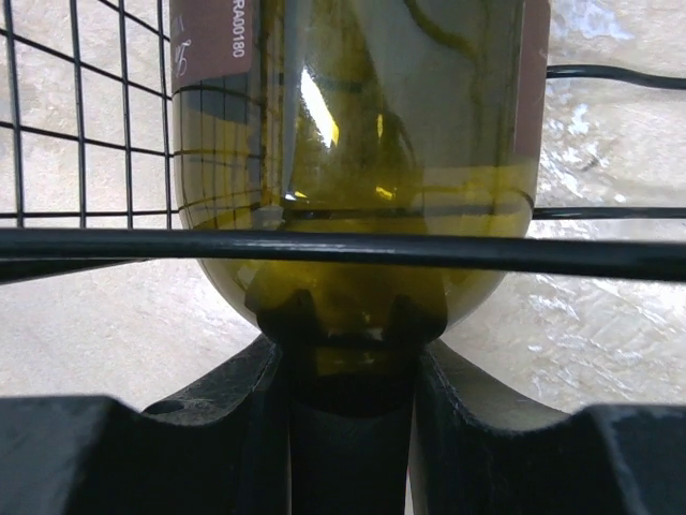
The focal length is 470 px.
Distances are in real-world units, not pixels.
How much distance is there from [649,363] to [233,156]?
146 mm

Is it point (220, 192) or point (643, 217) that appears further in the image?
point (643, 217)

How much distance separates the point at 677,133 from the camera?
138 millimetres

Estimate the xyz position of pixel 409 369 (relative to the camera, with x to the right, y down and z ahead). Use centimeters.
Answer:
(1.5, 2.5, 10.2)

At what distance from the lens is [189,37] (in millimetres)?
84

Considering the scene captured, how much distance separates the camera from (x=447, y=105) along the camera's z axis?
0.078m

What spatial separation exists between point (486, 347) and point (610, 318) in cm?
4.1

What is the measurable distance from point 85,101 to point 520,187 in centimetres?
16.3

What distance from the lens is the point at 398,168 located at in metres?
0.078

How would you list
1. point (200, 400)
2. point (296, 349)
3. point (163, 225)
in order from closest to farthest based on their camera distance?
point (200, 400) → point (296, 349) → point (163, 225)

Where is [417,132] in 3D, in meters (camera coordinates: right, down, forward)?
(0.012, -0.021, 0.078)

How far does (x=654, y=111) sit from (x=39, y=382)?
0.812 ft

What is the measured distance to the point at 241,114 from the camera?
80 mm

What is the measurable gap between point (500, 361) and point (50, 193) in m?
0.180

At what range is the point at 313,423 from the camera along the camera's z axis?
101 mm

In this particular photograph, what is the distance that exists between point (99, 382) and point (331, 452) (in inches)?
5.11

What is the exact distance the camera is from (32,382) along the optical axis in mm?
195

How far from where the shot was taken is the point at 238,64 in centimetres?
7.9

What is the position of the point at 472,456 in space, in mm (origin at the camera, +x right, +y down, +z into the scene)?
(17, 26, 60)

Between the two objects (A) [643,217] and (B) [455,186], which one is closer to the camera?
(B) [455,186]

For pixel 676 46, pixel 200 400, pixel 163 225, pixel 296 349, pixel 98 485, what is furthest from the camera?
pixel 163 225

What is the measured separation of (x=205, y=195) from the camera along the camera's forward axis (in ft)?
0.290
